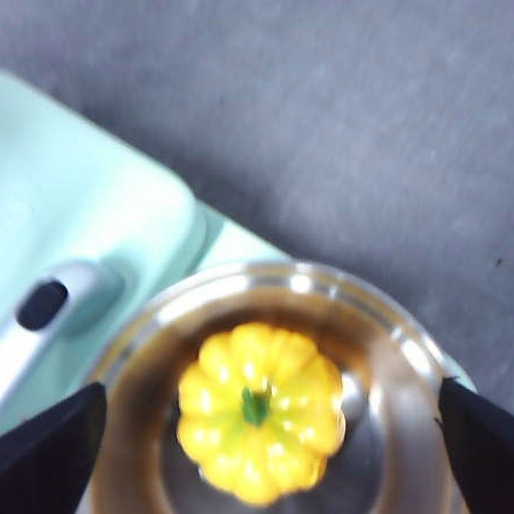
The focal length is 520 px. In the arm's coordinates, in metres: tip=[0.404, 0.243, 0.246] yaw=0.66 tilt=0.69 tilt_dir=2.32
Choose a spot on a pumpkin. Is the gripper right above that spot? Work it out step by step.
Pumpkin: pixel (258, 412)
Spot straight below the gripper: (287, 417)
Offset right in the image ≈ -0.013 m
Offset up in the image ≈ 0.001 m
Image right, in the arm's axes = (cos(yaw), sin(yaw)) = (cos(0.66), sin(0.66)) = (0.790, 0.613)
Image up, in the arm's axes = (-sin(yaw), cos(yaw)) = (-0.613, 0.790)
Move = offset right * image right + offset up * image up = -0.013 * (0.790, 0.613) + 0.001 * (-0.613, 0.790) = (-0.011, -0.007) m
Goal = tip + move = (0.404, 0.243) + (-0.011, -0.007) = (0.393, 0.236) m
Distance to move = sqrt((-0.011)^2 + (-0.007)^2) = 0.013 m
Lined up (within 0.02 m)? 0.013 < 0.02, so yes
